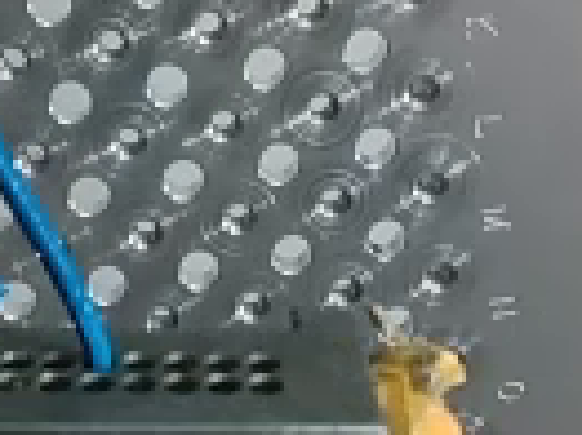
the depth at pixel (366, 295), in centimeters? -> Looks like 31.6cm.
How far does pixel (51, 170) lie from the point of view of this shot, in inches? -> About 11.9in.
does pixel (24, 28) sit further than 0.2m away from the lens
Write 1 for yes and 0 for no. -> 1
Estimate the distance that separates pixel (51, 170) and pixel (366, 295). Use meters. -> 0.079m
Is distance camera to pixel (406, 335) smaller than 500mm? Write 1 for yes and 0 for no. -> 1
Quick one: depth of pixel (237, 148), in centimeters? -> Approximately 30.3cm.
